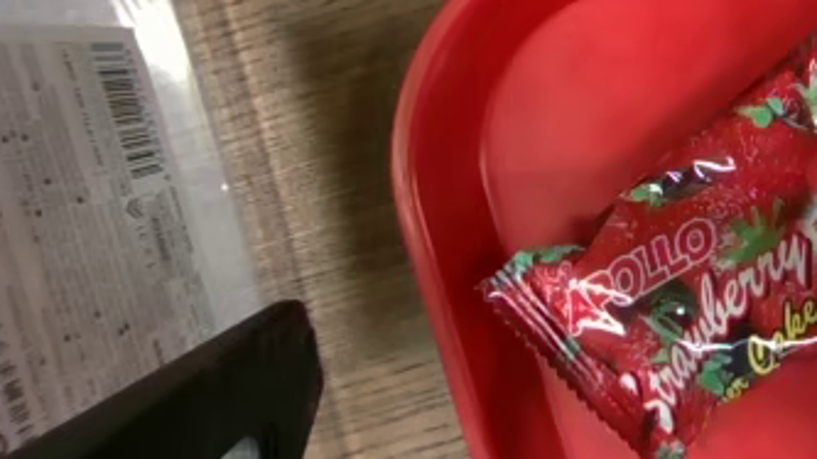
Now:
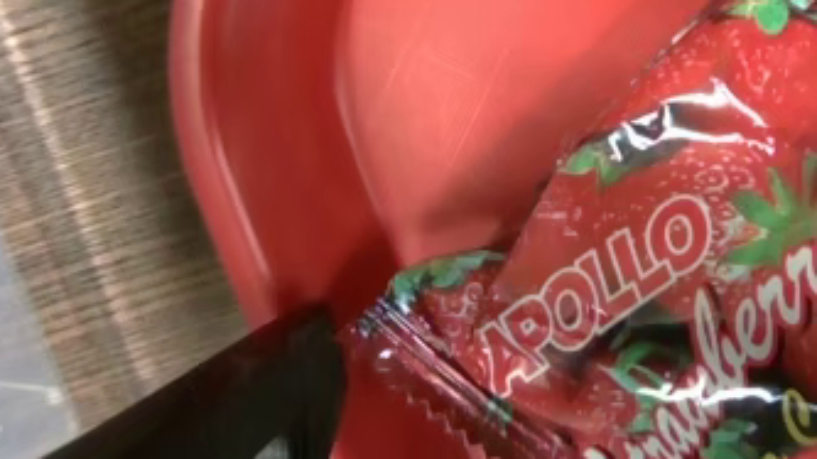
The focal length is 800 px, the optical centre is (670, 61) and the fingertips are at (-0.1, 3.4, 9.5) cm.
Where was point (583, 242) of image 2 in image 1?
[636, 241]
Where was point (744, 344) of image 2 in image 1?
[728, 306]
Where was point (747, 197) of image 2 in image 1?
[737, 222]
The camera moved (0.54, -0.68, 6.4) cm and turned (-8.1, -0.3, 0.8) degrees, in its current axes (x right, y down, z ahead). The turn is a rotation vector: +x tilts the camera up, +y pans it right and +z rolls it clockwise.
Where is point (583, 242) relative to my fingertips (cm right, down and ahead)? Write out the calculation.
Same point in image 1: (636, 241)
Lens distortion: small
Corrected for the turn = (636, 241) rotated by (8.1, 0.3, -0.8) degrees = (643, 125)
Disparity in y = 125 - 242 = -117 px
Pixels from centre = 125 - 61 = 64 px
Depth = (focal length * move down - pixels from centre * move ahead) / disparity = (800 * (-0.68) - 64 * 6.4) / (-117) = (-544 - 409.6) / (-117) = -953.6 / (-117) = 8.2 cm
Right of the camera = (x - centre x) * depth / focal length = (583 - 670) * 8.2 / 800 = -0.9 cm
Down from the camera = (y - centre y) * depth / focal length = (242 - 61) * 8.2 / 800 = 1.9 cm
From the fingertips = (right, down, depth) - fingertips = (-0.9, 1.9, 8.2) - (-0.1, 3.4, 9.5) = (-0.8, -1.5, -1.3) cm
Between the fingers? no
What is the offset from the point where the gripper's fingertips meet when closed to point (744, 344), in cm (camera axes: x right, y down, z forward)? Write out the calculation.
Same point in image 1: (728, 306)
Lens distortion: small
Corrected for the turn = (728, 306) rotated by (8.1, 0.3, -0.8) degrees = (733, 186)
Disparity in y = 186 - 344 = -158 px
Pixels from centre = 186 - 61 = 125 px
Depth = (focal length * move down - pixels from centre * move ahead) / disparity = (800 * (-0.68) - 125 * 6.4) / (-158) = (-544 - 800) / (-158) = -1344 / (-158) = 8.5 cm
Right of the camera = (x - centre x) * depth / focal length = (744 - 670) * 8.5 / 800 = 0.8 cm
Down from the camera = (y - centre y) * depth / focal length = (344 - 61) * 8.5 / 800 = 3.0 cm
From the fingertips = (right, down, depth) - fingertips = (0.8, 3.0, 8.5) - (-0.1, 3.4, 9.5) = (0.9, -0.4, -1.0) cm
Between the fingers? yes
